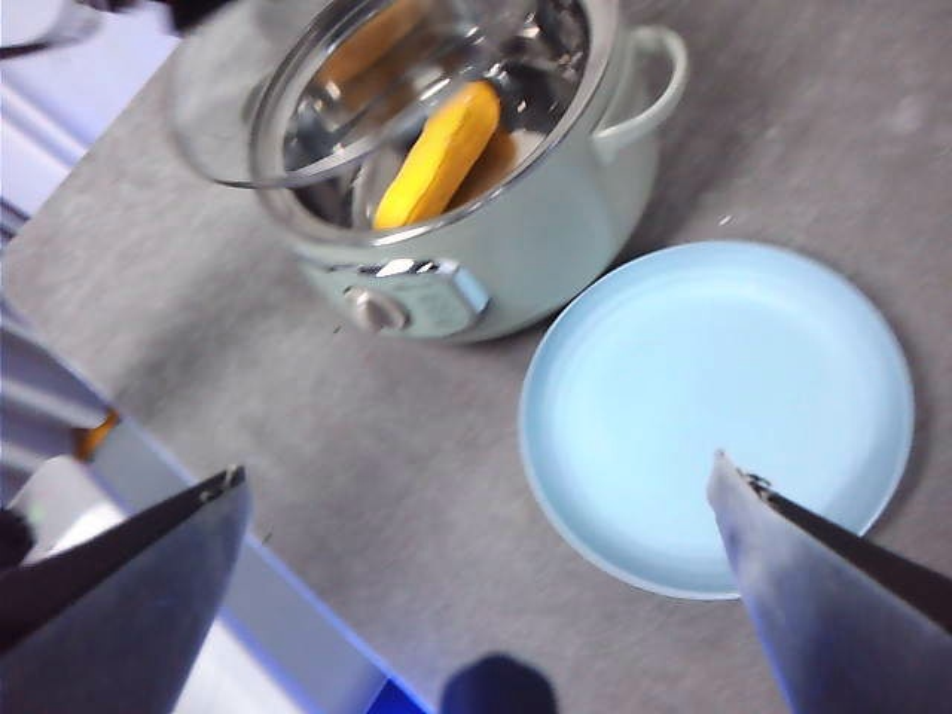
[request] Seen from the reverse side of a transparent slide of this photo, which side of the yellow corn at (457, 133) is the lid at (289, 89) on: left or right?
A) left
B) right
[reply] B
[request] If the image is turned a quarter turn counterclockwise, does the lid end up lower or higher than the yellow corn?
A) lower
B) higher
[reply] A
